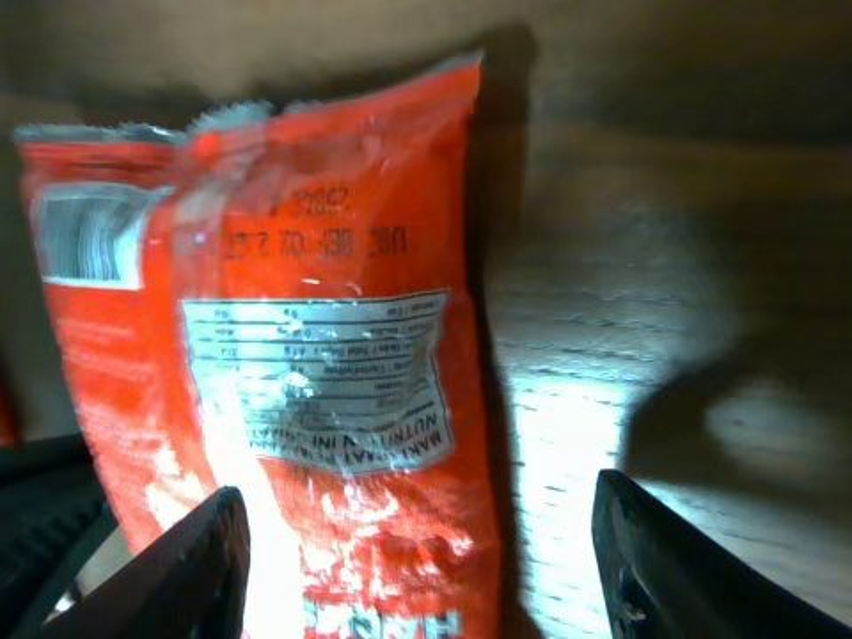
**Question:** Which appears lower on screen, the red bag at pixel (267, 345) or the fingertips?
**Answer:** the fingertips

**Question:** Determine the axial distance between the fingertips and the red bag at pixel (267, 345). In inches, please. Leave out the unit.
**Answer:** 0.4

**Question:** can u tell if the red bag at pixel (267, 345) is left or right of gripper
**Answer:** left

